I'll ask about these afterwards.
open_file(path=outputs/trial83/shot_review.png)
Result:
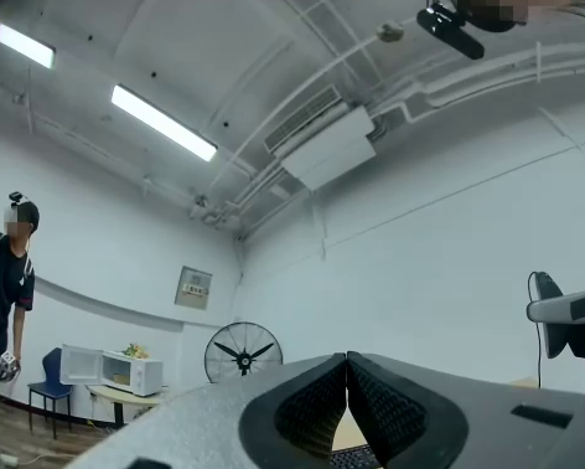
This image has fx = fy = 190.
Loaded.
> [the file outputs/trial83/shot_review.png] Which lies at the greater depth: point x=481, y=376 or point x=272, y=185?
Looking at point x=481, y=376 and point x=272, y=185, the one further back is point x=272, y=185.
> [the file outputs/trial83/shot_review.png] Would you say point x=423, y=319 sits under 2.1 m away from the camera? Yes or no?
yes
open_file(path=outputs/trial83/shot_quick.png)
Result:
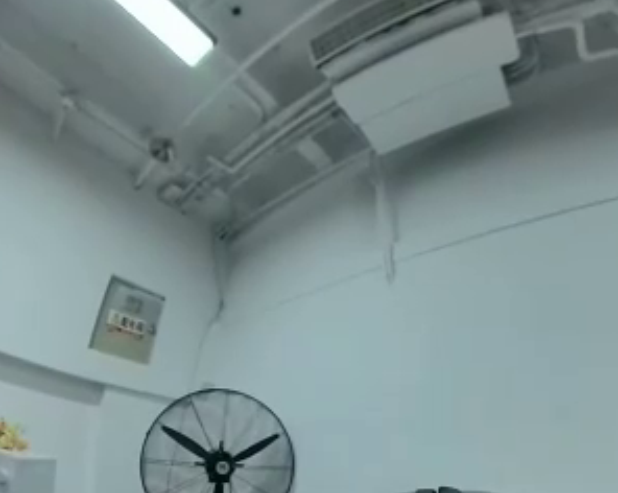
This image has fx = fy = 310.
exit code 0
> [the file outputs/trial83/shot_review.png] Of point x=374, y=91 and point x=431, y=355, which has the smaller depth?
In the comparison between point x=374, y=91 and point x=431, y=355, the closer to the camera is point x=431, y=355.
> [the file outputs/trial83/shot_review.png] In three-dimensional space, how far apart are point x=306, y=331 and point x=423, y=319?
The straight-line distance between point x=306, y=331 and point x=423, y=319 is 1.05 m.
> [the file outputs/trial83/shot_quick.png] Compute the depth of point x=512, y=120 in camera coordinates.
The z-distance from the camera to point x=512, y=120 is 1.67 m.
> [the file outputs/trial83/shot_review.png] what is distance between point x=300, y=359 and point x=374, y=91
Point x=300, y=359 and point x=374, y=91 are 2.63 m apart.
